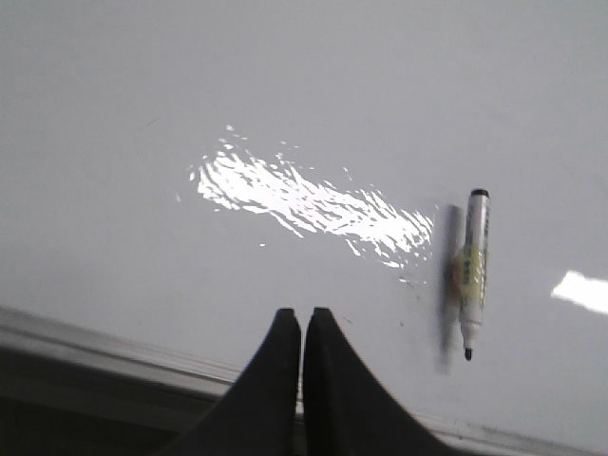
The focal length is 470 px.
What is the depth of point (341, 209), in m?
0.337
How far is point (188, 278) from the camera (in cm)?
28.1
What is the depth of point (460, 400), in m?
0.331
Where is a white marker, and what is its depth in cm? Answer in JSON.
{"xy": [471, 287], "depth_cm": 33.2}
